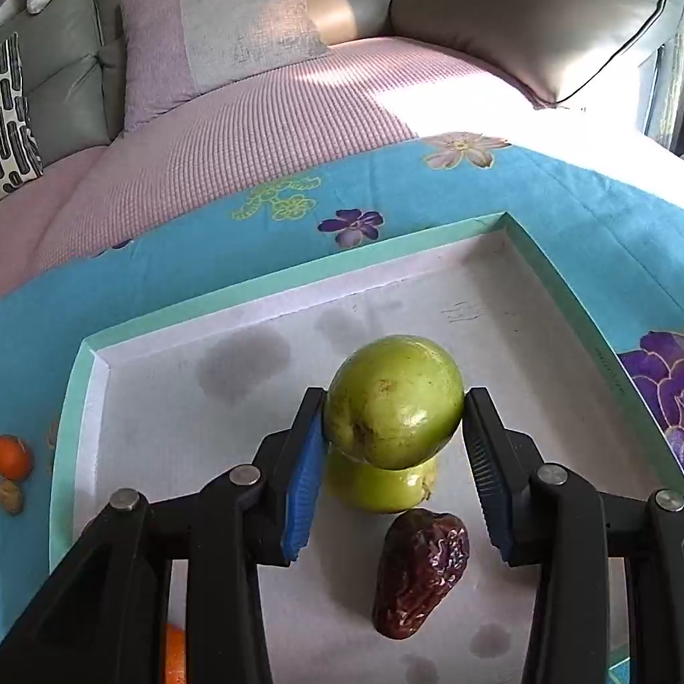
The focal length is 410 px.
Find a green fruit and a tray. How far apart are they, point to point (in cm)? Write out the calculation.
Green fruit: at (396, 396), depth ≈ 10.0 cm
Tray: at (175, 396), depth ≈ 21.0 cm
Difference across the image ≈ 13.4 cm
Depth difference = 21.0 - 10.0 = 11.0 cm
Total distance = √(difference across the image² + depth difference²) = √(13.4² + 11.0²) = 17.3 cm
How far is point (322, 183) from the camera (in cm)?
33.8
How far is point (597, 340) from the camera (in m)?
0.172
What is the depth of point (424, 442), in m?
0.101
